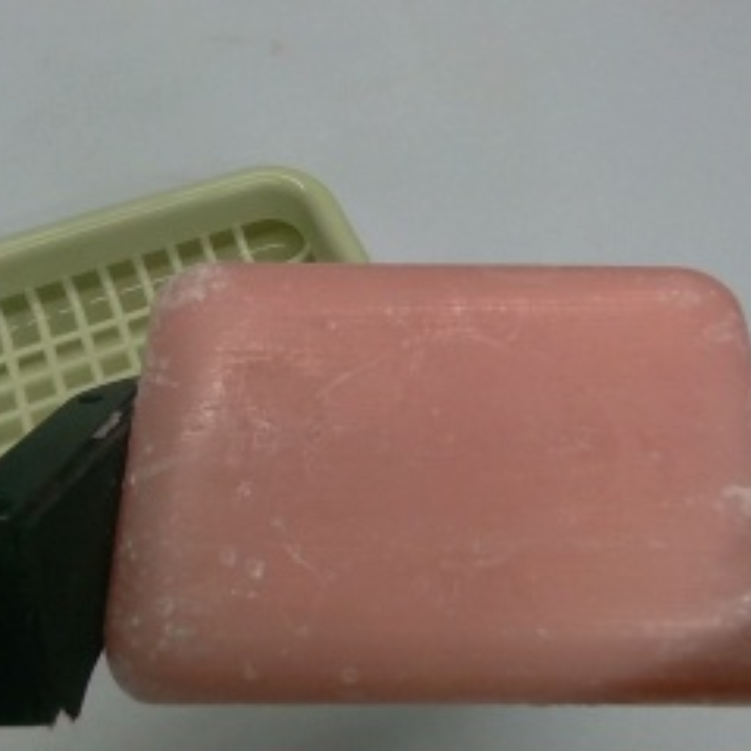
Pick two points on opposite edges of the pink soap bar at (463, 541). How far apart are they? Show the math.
Real size ≈ 4.7 cm
Edges: (463, 267), (463, 699)
Apparent size = 699 - 267 = 432 px
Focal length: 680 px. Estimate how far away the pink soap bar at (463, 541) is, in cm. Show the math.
Distance from the camera = focal length * real size / apparent size = 680 * 4.7 / 432 = 7.4 cm
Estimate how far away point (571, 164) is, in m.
0.247
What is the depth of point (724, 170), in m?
0.250
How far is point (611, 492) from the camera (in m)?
0.071
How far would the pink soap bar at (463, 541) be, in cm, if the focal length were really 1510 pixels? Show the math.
Distance from the camera = focal length * real size / apparent size = 1510 * 4.7 / 432 = 16.4 cm
